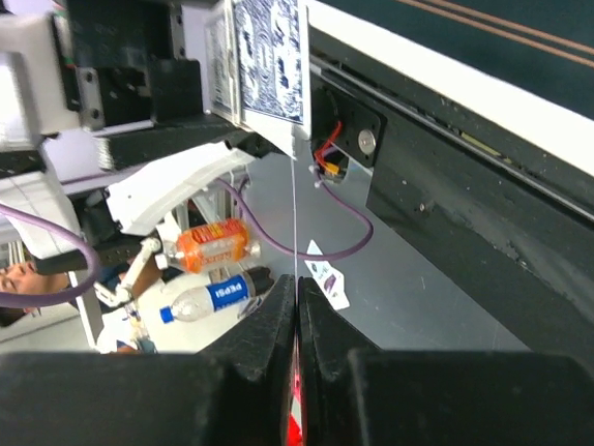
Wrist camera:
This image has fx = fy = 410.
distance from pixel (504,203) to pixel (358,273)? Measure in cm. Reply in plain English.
The Euclidean distance from pixel (504,203) to pixel (358,273) measures 27.1 centimetres.
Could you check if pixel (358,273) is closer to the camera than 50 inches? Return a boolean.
True
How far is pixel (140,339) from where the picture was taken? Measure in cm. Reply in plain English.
Relative to the camera, pixel (140,339) sits at a depth of 283.6 centimetres.
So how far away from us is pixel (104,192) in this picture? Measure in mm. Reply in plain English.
The range from the camera to pixel (104,192) is 534 millimetres.
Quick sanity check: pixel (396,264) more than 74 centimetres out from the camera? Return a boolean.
False
